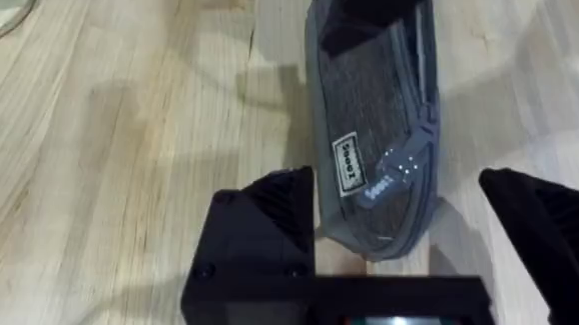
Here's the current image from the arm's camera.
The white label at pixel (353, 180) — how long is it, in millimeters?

35 mm, roughly.

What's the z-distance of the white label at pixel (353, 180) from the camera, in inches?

Maybe 8.5 in.

